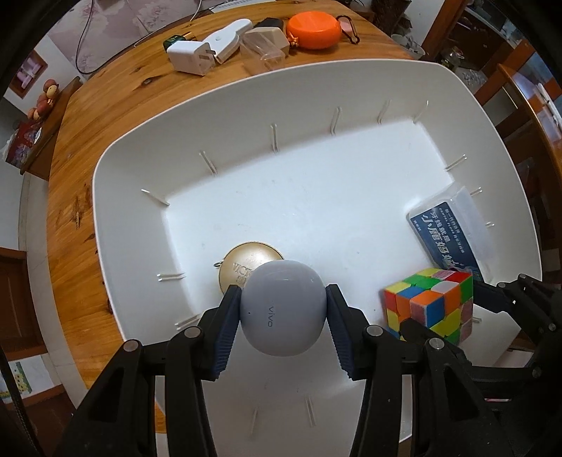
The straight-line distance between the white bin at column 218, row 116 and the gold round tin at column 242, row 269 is 10.5 cm.
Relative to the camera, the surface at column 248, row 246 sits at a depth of 15.5 cm.
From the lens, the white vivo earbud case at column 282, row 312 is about 10.0 cm away.
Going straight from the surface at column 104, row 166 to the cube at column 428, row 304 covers 21.5 cm.
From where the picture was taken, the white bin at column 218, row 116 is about 11.8 cm away.
